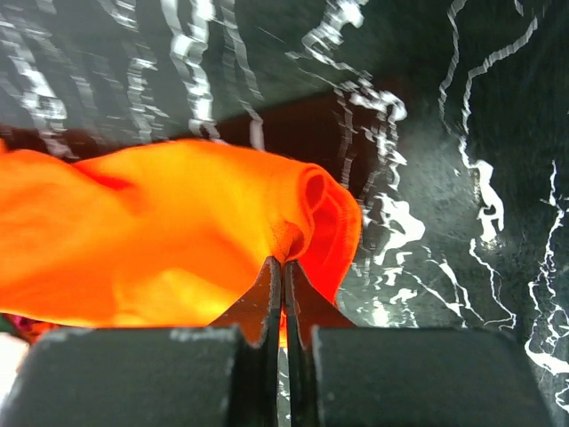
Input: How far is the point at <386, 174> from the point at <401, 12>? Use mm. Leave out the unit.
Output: 90
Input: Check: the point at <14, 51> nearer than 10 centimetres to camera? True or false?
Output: False.
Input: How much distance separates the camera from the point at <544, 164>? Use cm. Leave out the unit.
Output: 18.0
